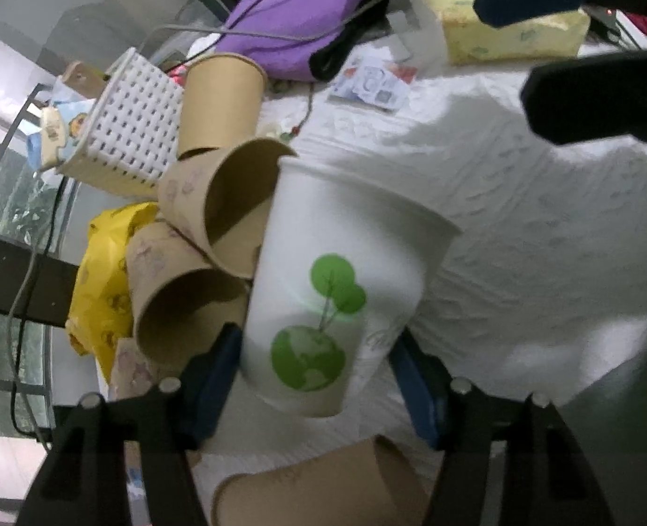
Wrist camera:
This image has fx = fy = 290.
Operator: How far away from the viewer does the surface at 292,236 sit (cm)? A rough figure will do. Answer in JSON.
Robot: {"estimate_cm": 8}
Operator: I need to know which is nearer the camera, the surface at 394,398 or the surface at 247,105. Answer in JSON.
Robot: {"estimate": "surface at 394,398"}
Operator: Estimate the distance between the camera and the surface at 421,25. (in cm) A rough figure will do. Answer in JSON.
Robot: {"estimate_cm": 16}
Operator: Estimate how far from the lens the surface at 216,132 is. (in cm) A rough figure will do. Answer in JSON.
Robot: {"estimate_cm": 16}
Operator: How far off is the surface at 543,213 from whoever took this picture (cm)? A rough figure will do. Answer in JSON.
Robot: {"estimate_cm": 12}
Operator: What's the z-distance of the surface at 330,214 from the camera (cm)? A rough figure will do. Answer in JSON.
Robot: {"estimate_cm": 7}
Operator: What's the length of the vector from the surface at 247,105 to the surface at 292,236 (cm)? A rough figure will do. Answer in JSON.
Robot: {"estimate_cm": 15}
